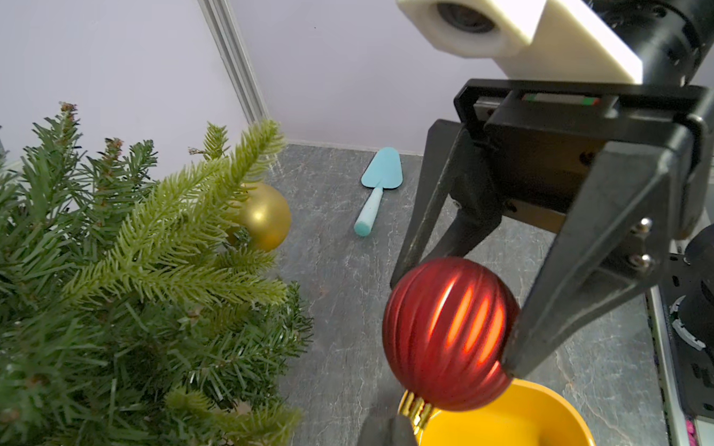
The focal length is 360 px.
point (704, 109) depth (from camera) - 9.4 centimetres
point (226, 166) distance to camera - 17.5 centimetres
range to point (633, 184) - 9.7 centimetres
camera depth of point (706, 287) - 31.5 centimetres
estimated 3D distance, point (226, 166) to point (643, 34) - 17.8 centimetres
